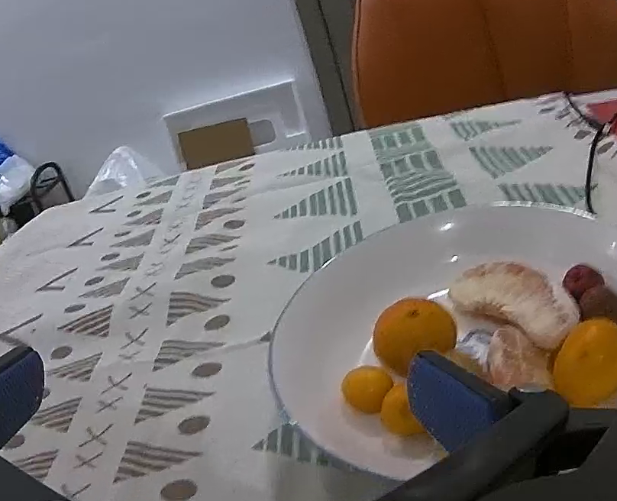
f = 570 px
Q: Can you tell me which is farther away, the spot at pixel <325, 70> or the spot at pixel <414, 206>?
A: the spot at pixel <325, 70>
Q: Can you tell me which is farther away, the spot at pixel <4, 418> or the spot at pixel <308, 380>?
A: the spot at pixel <308, 380>
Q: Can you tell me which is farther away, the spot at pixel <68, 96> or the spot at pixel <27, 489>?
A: the spot at pixel <68, 96>
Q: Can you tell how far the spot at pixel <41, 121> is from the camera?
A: 188.3 centimetres
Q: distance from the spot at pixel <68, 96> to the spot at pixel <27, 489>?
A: 203.0 centimetres
